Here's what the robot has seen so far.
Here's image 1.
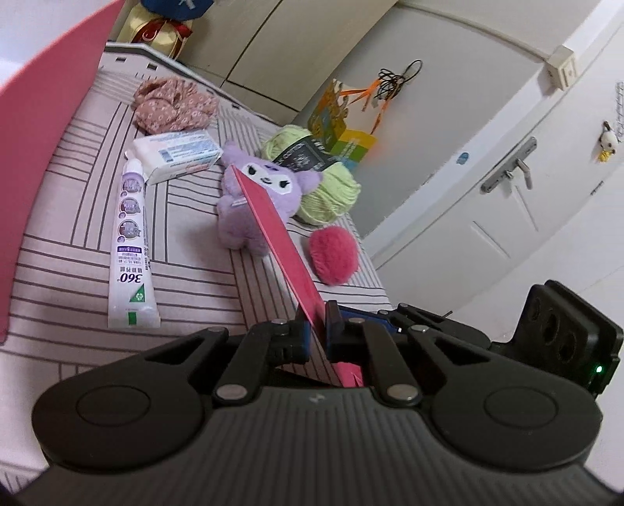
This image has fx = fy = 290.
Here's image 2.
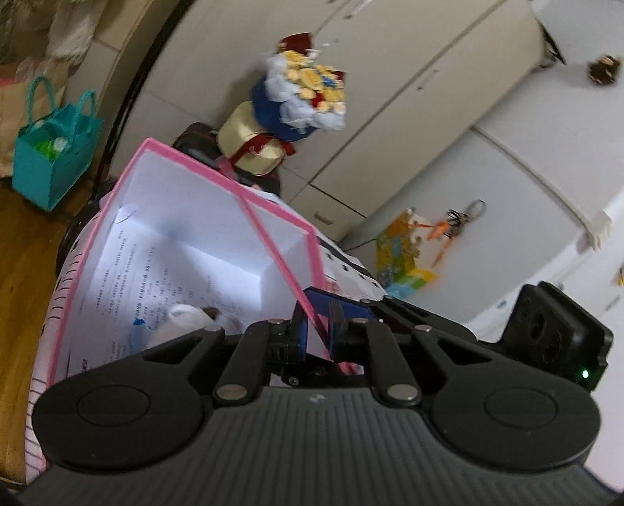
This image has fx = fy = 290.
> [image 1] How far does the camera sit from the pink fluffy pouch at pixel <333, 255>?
27.7 cm
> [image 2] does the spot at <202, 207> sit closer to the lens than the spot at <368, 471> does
no
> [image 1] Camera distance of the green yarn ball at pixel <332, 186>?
30.1 cm
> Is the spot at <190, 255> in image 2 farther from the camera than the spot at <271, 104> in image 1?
no
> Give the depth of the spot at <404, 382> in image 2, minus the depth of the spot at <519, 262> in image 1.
-113.8 cm
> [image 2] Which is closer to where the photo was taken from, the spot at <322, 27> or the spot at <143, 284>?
the spot at <143, 284>
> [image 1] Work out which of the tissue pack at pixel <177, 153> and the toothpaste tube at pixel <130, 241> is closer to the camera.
the toothpaste tube
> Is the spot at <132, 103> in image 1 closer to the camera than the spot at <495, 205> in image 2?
yes
